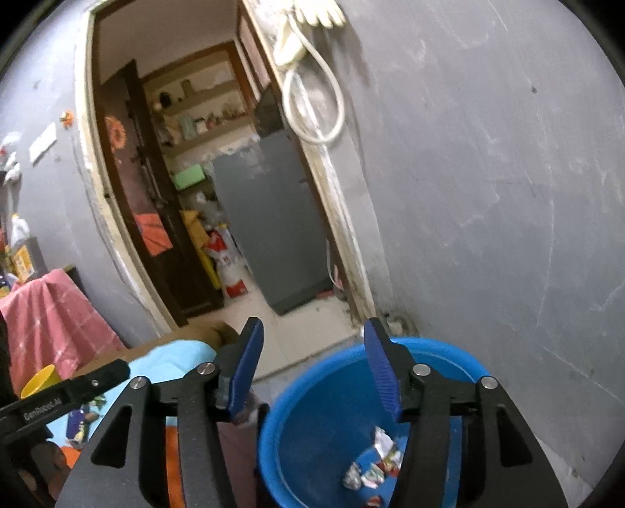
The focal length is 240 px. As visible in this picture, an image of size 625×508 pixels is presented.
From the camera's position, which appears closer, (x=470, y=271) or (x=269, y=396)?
(x=470, y=271)

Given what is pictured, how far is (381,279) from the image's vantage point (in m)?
0.871

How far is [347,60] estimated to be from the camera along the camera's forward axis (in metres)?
0.478

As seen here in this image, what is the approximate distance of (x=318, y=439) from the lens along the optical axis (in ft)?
0.953

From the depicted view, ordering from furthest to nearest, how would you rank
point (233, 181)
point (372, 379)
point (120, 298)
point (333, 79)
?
point (233, 181) → point (120, 298) → point (333, 79) → point (372, 379)

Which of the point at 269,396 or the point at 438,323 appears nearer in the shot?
the point at 438,323

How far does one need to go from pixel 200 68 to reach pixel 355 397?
7.844 feet

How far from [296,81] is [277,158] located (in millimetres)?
437

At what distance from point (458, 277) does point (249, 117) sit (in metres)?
1.918

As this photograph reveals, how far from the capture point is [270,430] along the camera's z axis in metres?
0.231

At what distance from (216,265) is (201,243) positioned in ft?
0.626

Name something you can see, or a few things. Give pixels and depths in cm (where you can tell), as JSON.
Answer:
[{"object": "blue plastic bucket", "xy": [336, 395], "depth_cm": 31.6}, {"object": "doorway", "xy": [219, 219], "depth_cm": 159.9}, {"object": "pink cloth", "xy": [51, 324]}, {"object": "grey cabinet", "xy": [274, 223], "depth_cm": 109.4}]

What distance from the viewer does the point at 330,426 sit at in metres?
0.311

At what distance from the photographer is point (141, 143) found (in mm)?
1130

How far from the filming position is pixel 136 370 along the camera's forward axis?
9.62 inches

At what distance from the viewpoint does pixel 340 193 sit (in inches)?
29.36

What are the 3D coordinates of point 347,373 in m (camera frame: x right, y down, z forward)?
(0.055, 0.163, 0.318)

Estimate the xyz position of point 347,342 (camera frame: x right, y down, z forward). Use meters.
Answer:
(0.148, 0.325, 0.911)
